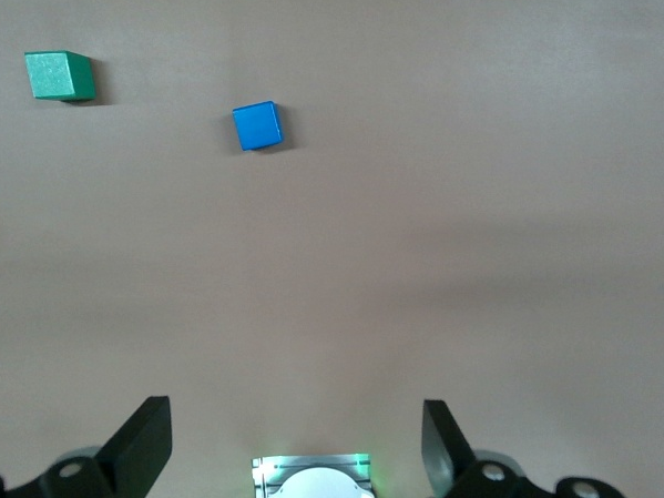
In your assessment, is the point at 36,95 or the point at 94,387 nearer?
the point at 36,95

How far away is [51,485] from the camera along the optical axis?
9.8cm

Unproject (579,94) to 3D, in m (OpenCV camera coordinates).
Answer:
(0.326, -0.203, 0.564)

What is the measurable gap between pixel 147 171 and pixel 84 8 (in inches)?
7.97

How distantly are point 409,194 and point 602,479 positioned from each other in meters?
0.62

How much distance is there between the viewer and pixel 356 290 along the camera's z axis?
24.65 inches

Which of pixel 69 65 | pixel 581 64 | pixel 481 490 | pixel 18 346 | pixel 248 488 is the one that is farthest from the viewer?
pixel 248 488

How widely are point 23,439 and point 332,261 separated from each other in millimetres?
573

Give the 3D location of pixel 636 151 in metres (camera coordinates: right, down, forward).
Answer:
(0.418, -0.134, 0.586)

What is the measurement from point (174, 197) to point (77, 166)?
13.2cm

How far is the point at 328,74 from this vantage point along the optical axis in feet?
1.79

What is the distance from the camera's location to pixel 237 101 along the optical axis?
550 mm

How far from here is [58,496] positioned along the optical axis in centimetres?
9.4

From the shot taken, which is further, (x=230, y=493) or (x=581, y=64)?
(x=230, y=493)

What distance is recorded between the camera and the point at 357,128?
0.56m

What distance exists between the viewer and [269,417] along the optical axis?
0.68m

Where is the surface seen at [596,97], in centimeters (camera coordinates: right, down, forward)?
(35.0, -20.1, 56.6)

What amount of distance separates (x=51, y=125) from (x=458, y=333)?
0.63 metres

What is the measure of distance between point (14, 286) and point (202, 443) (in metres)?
0.37

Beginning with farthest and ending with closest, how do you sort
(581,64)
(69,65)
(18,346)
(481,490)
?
(18,346)
(581,64)
(69,65)
(481,490)

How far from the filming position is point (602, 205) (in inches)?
23.85

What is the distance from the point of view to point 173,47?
530 mm

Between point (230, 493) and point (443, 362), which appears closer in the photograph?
point (443, 362)
